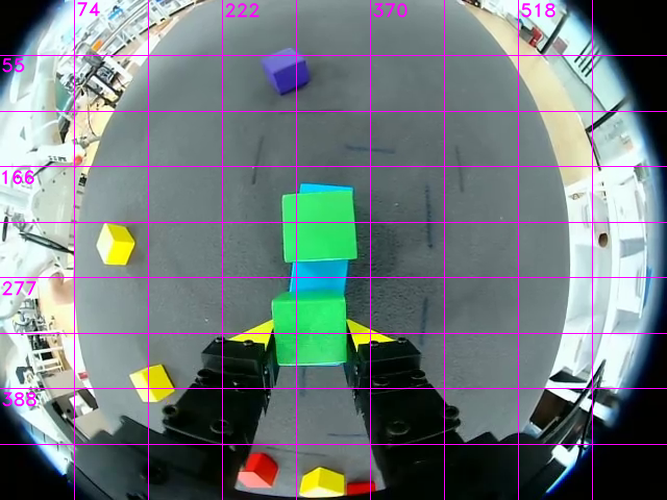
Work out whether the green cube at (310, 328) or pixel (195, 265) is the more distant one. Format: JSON {"estimate": "pixel (195, 265)"}
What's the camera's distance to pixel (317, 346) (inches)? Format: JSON {"estimate_in": 3.4}
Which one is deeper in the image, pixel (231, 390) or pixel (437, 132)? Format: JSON {"estimate": "pixel (437, 132)"}
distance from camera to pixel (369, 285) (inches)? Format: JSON {"estimate_in": 5.5}
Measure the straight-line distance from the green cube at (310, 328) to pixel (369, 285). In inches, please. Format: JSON {"estimate_in": 2.6}
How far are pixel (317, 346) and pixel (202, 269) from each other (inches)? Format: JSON {"estimate_in": 4.5}
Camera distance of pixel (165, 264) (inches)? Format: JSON {"estimate_in": 6.2}
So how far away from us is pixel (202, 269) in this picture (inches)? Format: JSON {"estimate_in": 6.1}
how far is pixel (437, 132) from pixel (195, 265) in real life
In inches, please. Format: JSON {"estimate_in": 8.8}
